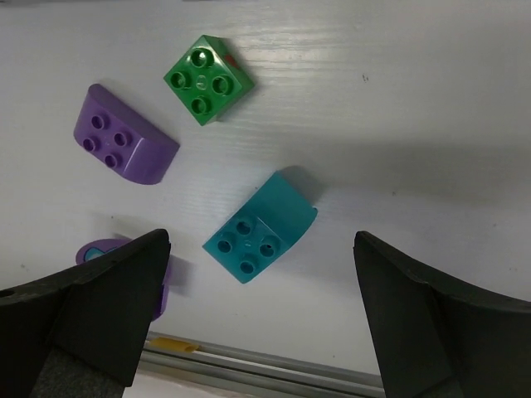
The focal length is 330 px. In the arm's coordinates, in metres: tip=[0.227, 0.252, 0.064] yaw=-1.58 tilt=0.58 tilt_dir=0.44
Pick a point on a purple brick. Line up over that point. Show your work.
Purple brick: pixel (111, 132)
Going straight down, the gripper lands at: (266, 229)
Gap right in the image: about -0.096 m
Gap up in the image: about 0.040 m
Image right, in the arm's axes = (cos(yaw), sin(yaw)) = (cos(-1.58), sin(-1.58)) = (-0.009, -1.000)
Image up, in the arm's axes = (-sin(yaw), cos(yaw)) = (1.000, -0.009)
Move = gap right * image right + gap up * image up = -0.096 * (-0.009, -1.000) + 0.040 * (1.000, -0.009) = (0.041, 0.096) m
Target = tip + move = (0.227, 0.252) + (0.041, 0.096) = (0.268, 0.348) m
Length of the move = sqrt(0.041^2 + 0.096^2) = 0.104 m
Lined up before the move (within 0.02 m)? 0.104 >= 0.02, so no
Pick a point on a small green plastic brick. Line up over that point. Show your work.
Small green plastic brick: pixel (207, 79)
Going straight down, the gripper lands at: (266, 229)
Gap right in the image: about -0.036 m
Gap up in the image: about 0.068 m
Image right, in the arm's axes = (cos(yaw), sin(yaw)) = (cos(-1.58), sin(-1.58)) = (-0.009, -1.000)
Image up, in the arm's axes = (-sin(yaw), cos(yaw)) = (1.000, -0.009)
Move = gap right * image right + gap up * image up = -0.036 * (-0.009, -1.000) + 0.068 * (1.000, -0.009) = (0.068, 0.035) m
Target = tip + move = (0.227, 0.252) + (0.068, 0.035) = (0.295, 0.287) m
Length of the move = sqrt(0.068^2 + 0.035^2) = 0.076 m
Lined up before the move (within 0.02 m)? 0.076 >= 0.02, so no
